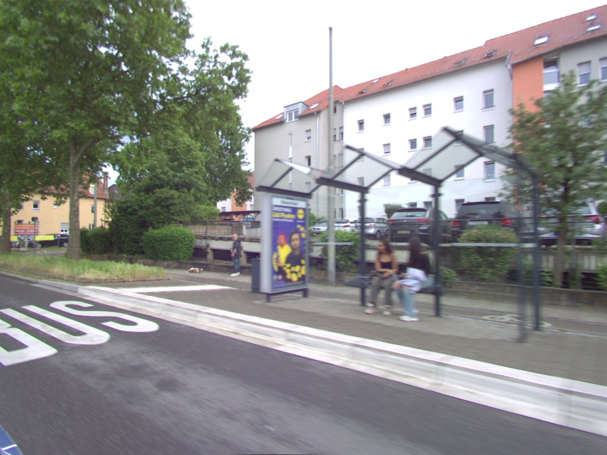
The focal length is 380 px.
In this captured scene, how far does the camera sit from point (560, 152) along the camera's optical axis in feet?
30.6

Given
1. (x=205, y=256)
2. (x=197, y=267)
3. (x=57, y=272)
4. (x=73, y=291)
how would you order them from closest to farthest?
(x=73, y=291) < (x=57, y=272) < (x=197, y=267) < (x=205, y=256)

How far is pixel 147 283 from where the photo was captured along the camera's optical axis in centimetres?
1108

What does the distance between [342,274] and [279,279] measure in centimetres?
518

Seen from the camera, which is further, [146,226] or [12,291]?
[146,226]

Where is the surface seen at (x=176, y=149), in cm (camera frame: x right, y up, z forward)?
(-906, 537, 2642)

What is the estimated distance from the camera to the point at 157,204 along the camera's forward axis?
71.4ft

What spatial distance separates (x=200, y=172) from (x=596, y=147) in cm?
2202

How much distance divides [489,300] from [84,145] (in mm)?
14510

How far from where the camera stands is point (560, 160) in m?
9.70

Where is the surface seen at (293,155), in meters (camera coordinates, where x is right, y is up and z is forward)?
(-1.16, 7.48, 40.18)

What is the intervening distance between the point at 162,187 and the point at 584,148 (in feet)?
79.3

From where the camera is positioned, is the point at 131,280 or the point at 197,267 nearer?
the point at 131,280

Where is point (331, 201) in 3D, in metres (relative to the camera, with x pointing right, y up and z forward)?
(0.90, 0.82, 12.45)

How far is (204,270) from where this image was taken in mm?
17090

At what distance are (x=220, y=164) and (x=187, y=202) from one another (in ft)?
58.8

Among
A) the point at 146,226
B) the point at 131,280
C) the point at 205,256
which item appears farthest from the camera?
the point at 146,226

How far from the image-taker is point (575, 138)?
396 inches

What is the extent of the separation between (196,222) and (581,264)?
65.0 ft

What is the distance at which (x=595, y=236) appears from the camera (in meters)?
10.8

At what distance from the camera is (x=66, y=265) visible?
1269 cm

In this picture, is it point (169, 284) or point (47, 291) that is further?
point (169, 284)

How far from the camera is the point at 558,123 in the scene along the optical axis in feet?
29.8
